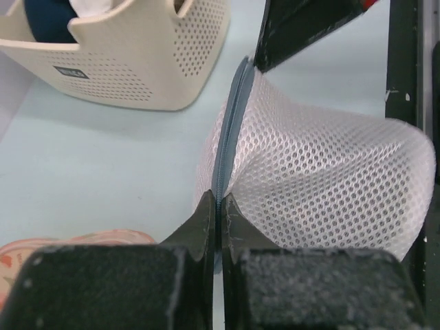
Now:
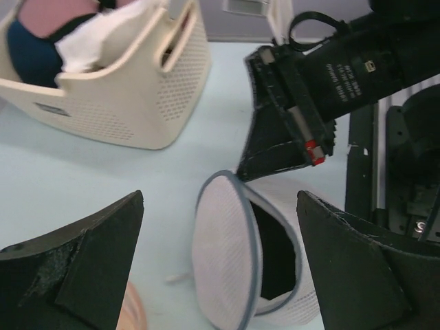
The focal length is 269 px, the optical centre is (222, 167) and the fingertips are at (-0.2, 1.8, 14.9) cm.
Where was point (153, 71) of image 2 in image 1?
[167, 15]
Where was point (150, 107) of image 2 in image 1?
[166, 58]
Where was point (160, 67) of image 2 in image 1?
[174, 12]
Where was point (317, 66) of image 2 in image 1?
out of view
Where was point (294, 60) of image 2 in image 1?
out of view
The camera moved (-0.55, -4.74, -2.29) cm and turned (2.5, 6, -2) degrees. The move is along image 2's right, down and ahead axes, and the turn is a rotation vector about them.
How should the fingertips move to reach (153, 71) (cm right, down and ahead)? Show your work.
In image 1: (167, 15)
Lens distortion: small
Corrected for the turn = (167, 15) rotated by (-2.5, -6, 2) degrees = (144, 24)
Shift in y = 24 − 71 = -47 px
Pixels from centre = 24 − 167 = -143 px
Depth = (focal length × move down − pixels from centre × move ahead) ÷ shift = (269 × (-4.74) − (-143) × (-2.29)) ÷ (-47) = (-1275.06 − 327.47) ÷ (-47) = -1602.53 ÷ (-47) = 34.1 cm
Right of the camera = (x − centre x) × depth ÷ focal length = (153 − 222) × 34.1 ÷ 269 = -8.7 cm
Down from the camera = (y − centre y) × depth ÷ focal length = (71 − 167) × 34.1 ÷ 269 = -12.2 cm
Offset = (right, down, depth) − fingertips = (-8.7, -12.2, 34.1) − (-0.2, 1.8, 14.9) = (-8.5, -14.0, 19.2) cm
Between the fingers? no
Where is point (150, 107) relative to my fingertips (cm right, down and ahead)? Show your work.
In image 1: (166, 58)
Lens distortion: small
Corrected for the turn = (166, 58) rotated by (-2.5, -6, 2) degrees = (141, 66)
Shift in y = 66 − 107 = -41 px
Pixels from centre = 66 − 167 = -101 px
Depth = (focal length × move down − pixels from centre × move ahead) ÷ shift = (269 × (-4.74) − (-101) × (-2.29)) ÷ (-41) = (-1275.06 − 231.29) ÷ (-41) = -1506.35 ÷ (-41) = 36.7 cm
Right of the camera = (x − centre x) × depth ÷ focal length = (150 − 222) × 36.7 ÷ 269 = -9.8 cm
Down from the camera = (y − centre y) × depth ÷ focal length = (107 − 167) × 36.7 ÷ 269 = -8.2 cm
Offset = (right, down, depth) − fingertips = (-9.8, -8.2, 36.7) − (-0.2, 1.8, 14.9) = (-9.6, -10.0, 21.8) cm
Between the fingers? no
